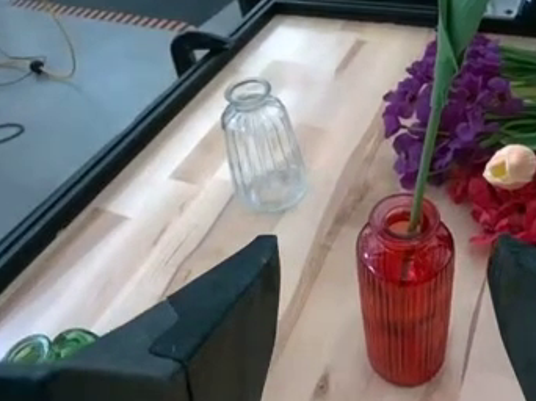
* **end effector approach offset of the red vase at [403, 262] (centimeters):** 12.1
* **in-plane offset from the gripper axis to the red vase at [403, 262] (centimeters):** 2.0 to the right / 7.3 down
